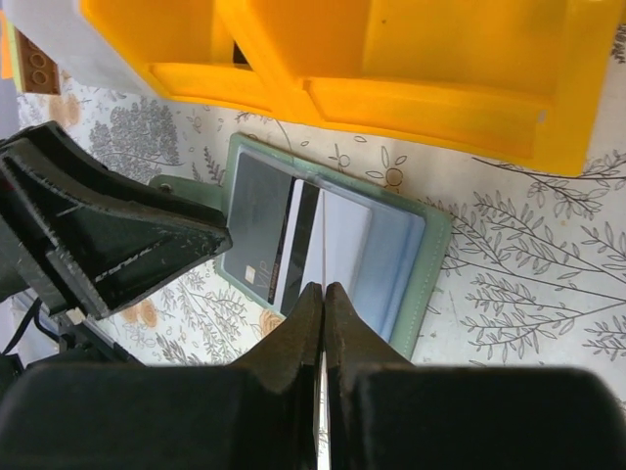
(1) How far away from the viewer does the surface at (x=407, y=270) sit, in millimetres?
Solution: 208 mm.
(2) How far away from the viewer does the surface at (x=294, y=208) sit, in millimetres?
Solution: 247 mm.
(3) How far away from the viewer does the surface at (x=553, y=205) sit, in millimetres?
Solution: 167 mm.
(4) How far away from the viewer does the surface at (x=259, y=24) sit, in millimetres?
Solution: 154 mm.
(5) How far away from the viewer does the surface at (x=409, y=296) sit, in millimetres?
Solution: 211 mm.
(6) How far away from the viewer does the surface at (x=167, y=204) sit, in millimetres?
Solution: 273 mm.
